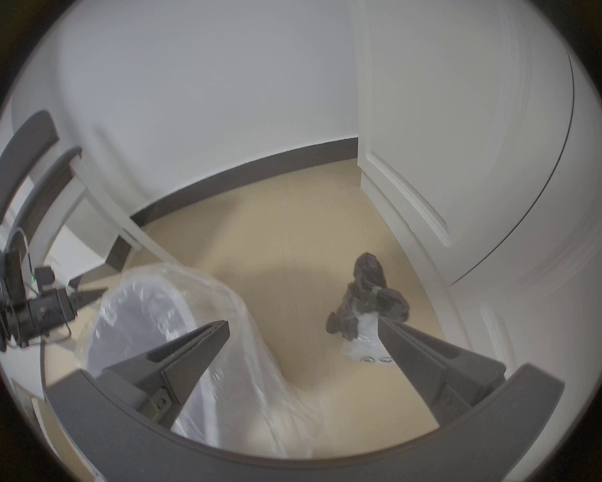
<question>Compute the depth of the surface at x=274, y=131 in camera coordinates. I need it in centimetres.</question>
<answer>49.9 centimetres</answer>
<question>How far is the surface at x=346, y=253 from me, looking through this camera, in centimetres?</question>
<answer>37.7 centimetres</answer>
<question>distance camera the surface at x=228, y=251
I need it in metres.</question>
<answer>0.445 metres</answer>
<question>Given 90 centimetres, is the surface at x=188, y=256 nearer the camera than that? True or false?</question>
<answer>True</answer>
